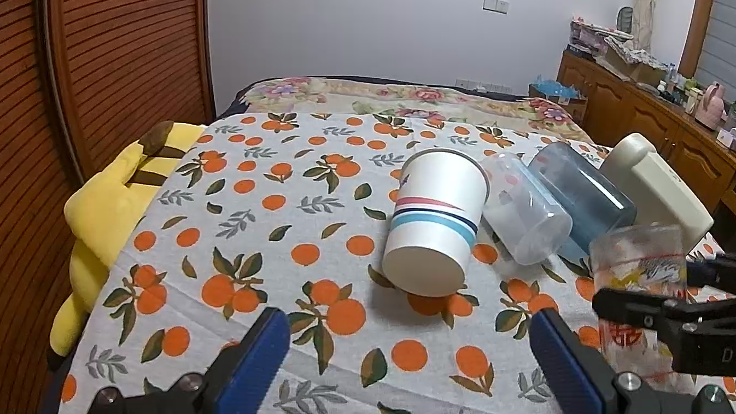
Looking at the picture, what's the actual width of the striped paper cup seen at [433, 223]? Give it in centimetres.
My estimate is 5.5 cm.
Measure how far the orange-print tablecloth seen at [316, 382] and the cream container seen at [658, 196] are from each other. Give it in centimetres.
They're about 33.9 cm apart.
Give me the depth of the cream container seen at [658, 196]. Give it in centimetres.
About 27.1 cm from the camera.
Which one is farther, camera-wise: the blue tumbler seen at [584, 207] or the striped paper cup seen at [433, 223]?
The blue tumbler, by depth.
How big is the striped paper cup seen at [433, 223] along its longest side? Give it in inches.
Maybe 4.1 in.
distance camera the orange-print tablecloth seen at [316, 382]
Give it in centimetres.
The orange-print tablecloth seen at [316, 382] sits about 16.3 cm away.
